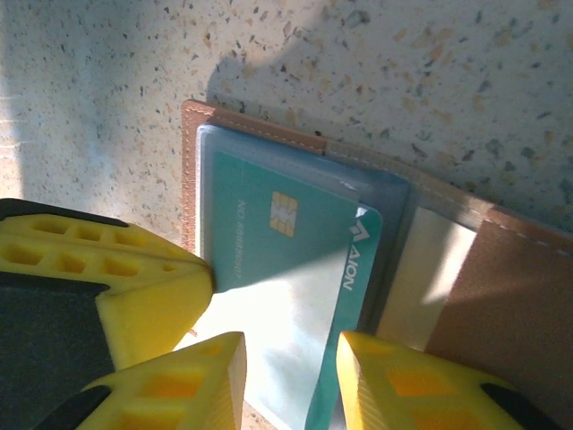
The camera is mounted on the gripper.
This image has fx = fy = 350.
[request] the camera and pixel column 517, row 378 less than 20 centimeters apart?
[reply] yes
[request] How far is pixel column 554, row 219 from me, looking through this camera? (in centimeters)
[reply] 6.7
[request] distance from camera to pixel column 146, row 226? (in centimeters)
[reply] 17.4
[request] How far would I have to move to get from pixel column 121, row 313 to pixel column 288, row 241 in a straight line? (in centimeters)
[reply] 4.6
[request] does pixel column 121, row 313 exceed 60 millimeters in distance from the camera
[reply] yes
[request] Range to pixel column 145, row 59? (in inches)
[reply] 5.4
